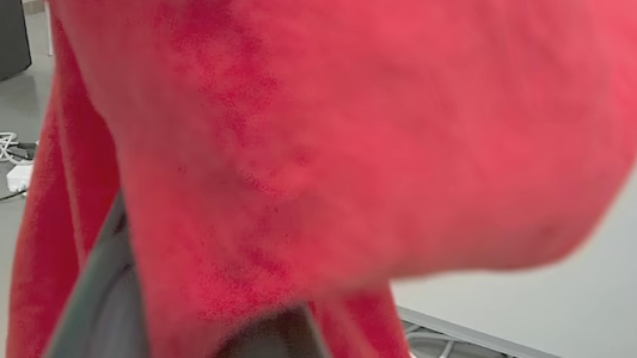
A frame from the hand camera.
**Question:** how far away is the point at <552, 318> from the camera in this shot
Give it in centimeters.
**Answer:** 76.0

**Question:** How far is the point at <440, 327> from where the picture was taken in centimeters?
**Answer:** 83.2

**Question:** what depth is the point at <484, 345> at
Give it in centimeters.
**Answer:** 81.3

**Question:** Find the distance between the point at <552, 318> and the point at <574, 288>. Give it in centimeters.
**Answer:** 5.0

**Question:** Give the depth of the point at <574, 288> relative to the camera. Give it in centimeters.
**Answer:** 73.3

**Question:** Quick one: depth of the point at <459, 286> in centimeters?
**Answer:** 79.4

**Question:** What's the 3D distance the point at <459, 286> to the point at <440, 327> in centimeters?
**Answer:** 7.3

